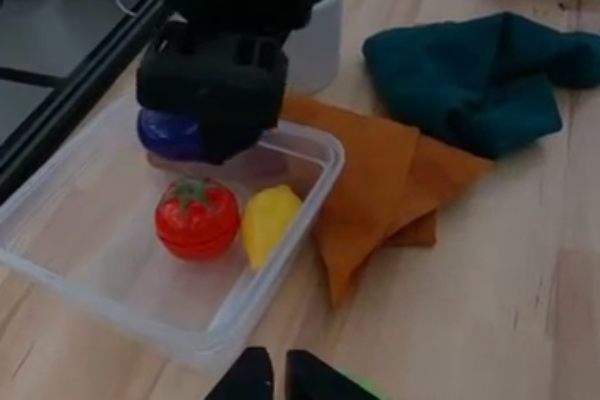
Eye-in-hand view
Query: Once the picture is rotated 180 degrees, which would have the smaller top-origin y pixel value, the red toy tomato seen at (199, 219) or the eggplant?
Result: the red toy tomato
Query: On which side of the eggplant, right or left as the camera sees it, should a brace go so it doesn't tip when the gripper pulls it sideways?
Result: right
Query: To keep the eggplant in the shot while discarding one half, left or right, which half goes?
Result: right
